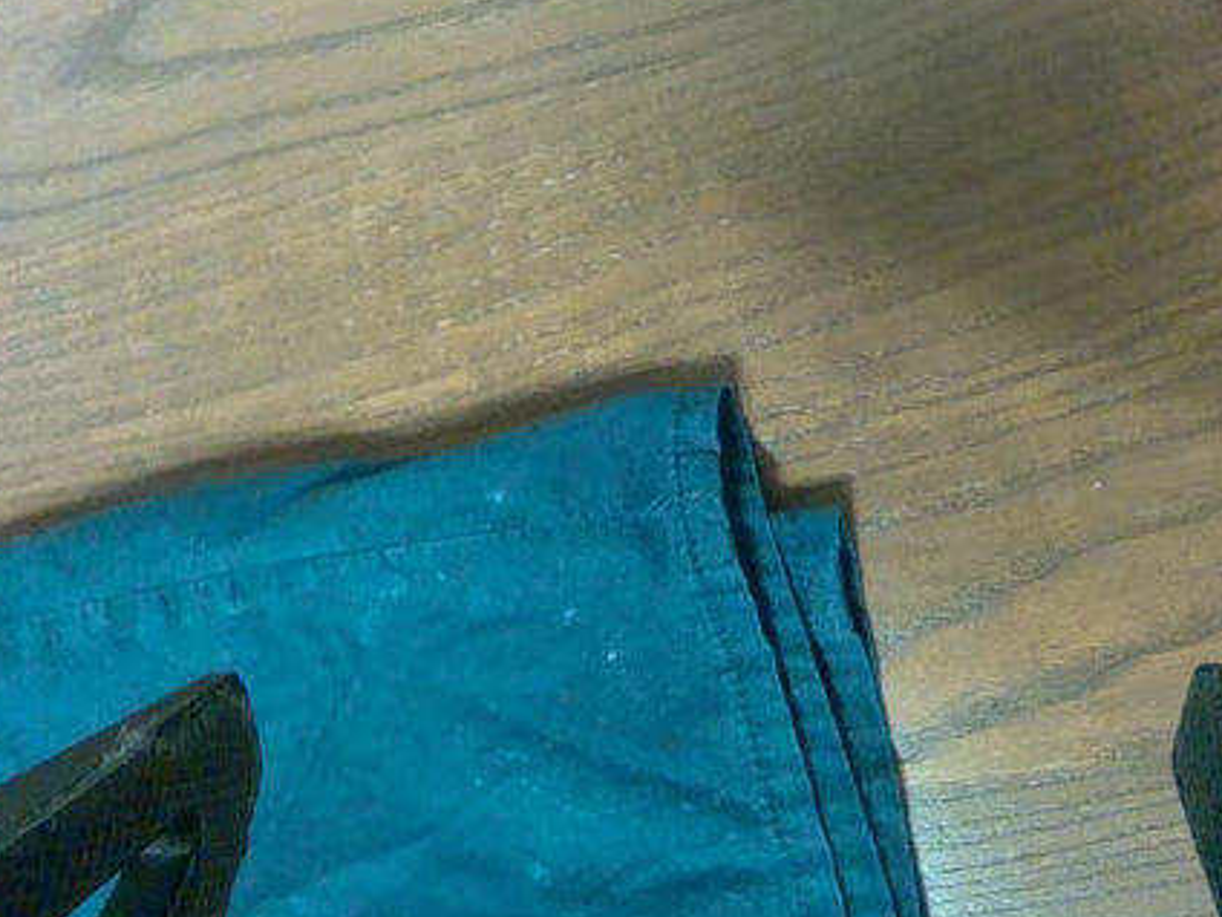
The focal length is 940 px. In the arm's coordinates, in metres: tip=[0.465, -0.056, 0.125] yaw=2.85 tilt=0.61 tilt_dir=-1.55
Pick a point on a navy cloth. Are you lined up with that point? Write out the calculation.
Navy cloth: at (528, 624)
Spot straight below the gripper: (830, 634)
Error right in the picture ≈ -0.077 m
Error up in the picture ≈ 0.001 m
Picture right, in the arm's axes = (cos(yaw), sin(yaw)) = (cos(2.85), sin(2.85)) = (-0.958, 0.287)
Picture up, in the arm's axes = (-sin(yaw), cos(yaw)) = (-0.287, -0.958)
Move = error right · picture right + error up · picture up = -0.077 · (-0.958, 0.287) + 0.001 · (-0.287, -0.958) = (0.073, -0.023) m
Goal = tip + move = (0.465, -0.056) + (0.073, -0.023) = (0.538, -0.079) m
Length of the move = √(0.073² + (-0.023)²) = 0.077 m
Lined up (within 0.02 m)? 0.077 ≥ 0.02, so no
